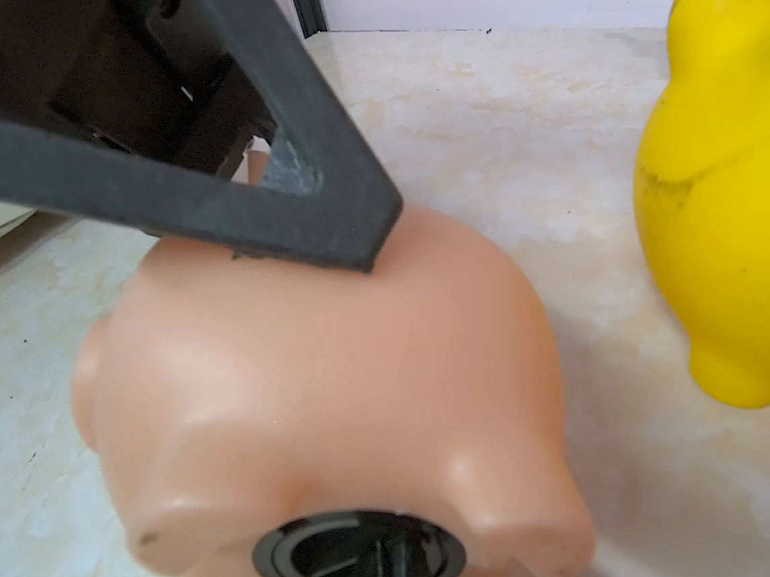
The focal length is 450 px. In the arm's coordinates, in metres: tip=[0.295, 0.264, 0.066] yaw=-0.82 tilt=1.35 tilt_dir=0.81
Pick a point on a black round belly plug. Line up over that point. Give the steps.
Black round belly plug: at (283, 557)
Going straight down, the gripper lands at: (395, 573)
Error right in the image ≈ -0.019 m
Error up in the image ≈ -0.001 m
Image right, in the arm's axes = (cos(yaw), sin(yaw)) = (cos(-0.82), sin(-0.82)) = (0.682, -0.731)
Image up, in the arm's axes = (-sin(yaw), cos(yaw)) = (0.731, 0.682)
Move = error right × image right + error up × image up = -0.019 × (0.682, -0.731) + (-0.001) × (0.731, 0.682) = (-0.014, 0.013) m
New position = tip + move = (0.295, 0.264) + (-0.014, 0.013) = (0.281, 0.277) m
Length of the move = √((-0.014)² + 0.013²) = 0.019 m
Already lined up (within 0.02 m)? 0.019 < 0.02, so yes
